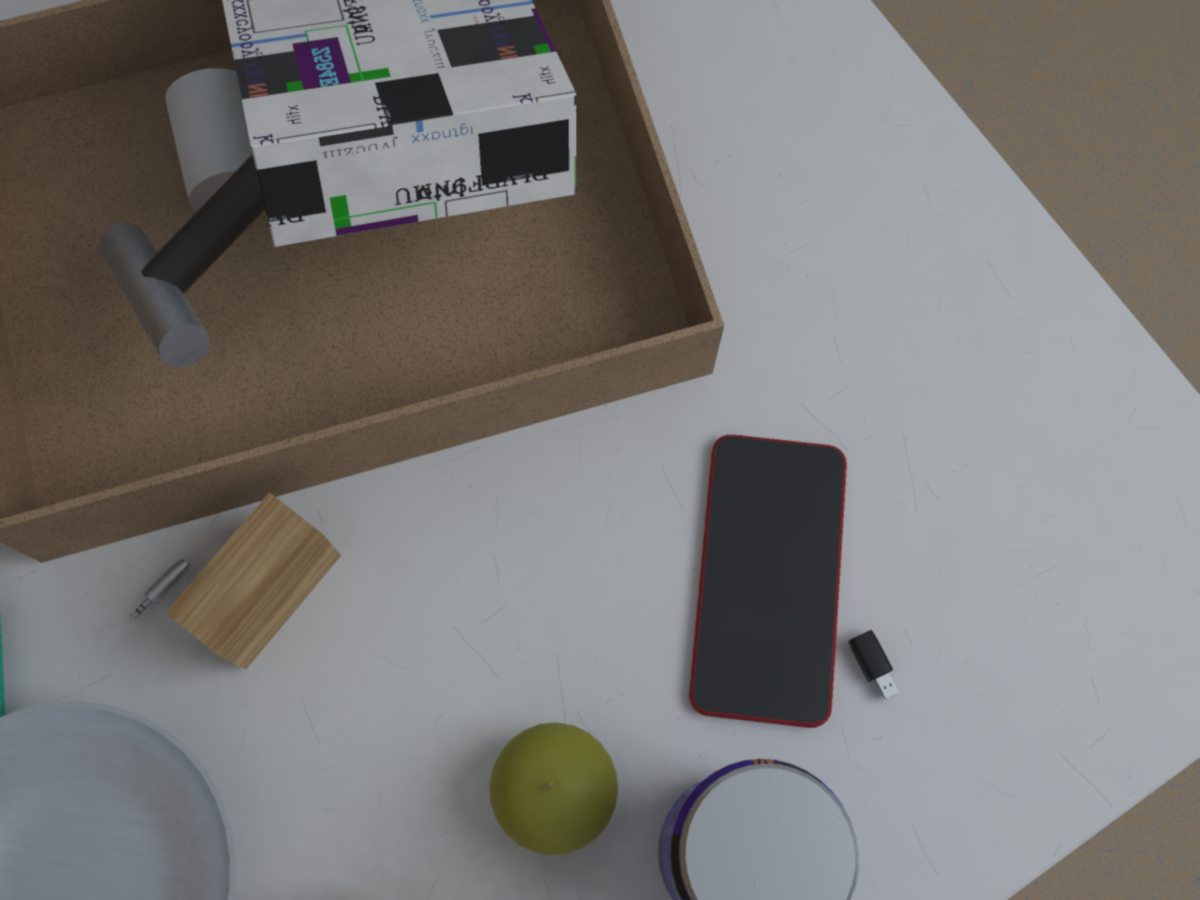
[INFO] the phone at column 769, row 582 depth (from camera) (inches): 28.8
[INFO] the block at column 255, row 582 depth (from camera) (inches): 26.9
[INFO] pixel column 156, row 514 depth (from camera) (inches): 28.4
